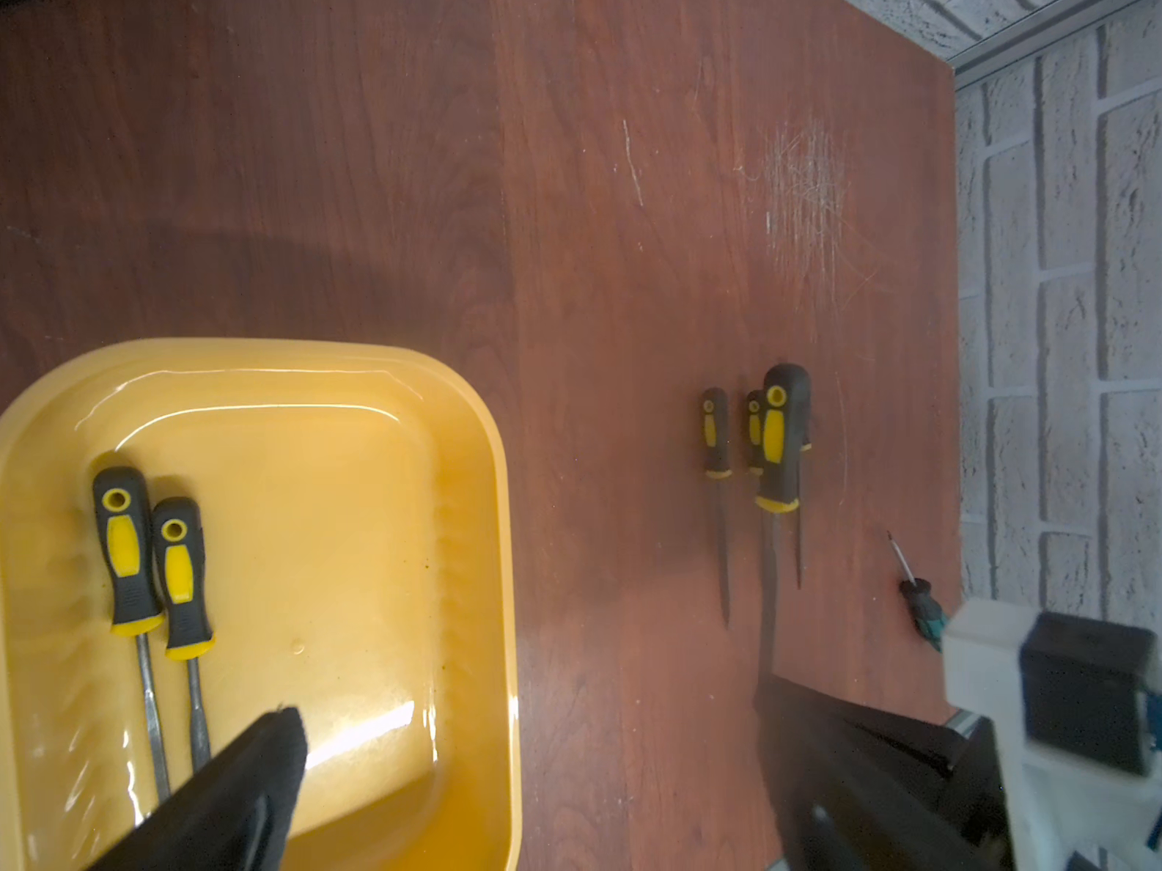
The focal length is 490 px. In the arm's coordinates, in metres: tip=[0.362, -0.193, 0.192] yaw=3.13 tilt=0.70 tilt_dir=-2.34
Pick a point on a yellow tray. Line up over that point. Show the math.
Yellow tray: at (334, 451)
Spot straight below the gripper: (361, 555)
Error right in the image ≈ -0.014 m
Error up in the image ≈ 0.050 m
Image right, in the arm's axes = (cos(yaw), sin(yaw)) = (cos(3.13), sin(3.13)) = (-1.000, 0.012)
Image up, in the arm's axes = (-sin(yaw), cos(yaw)) = (-0.012, -1.000)
Move = error right · image right + error up · image up = -0.014 · (-1.000, 0.012) + 0.050 · (-0.012, -1.000) = (0.013, -0.050) m
New position = tip + move = (0.362, -0.193) + (0.013, -0.050) = (0.375, -0.243) m
Distance to move = √(0.013² + (-0.050)²) = 0.052 m
Lined up to begin with (within 0.02 m)? 0.052 ≥ 0.02, so no
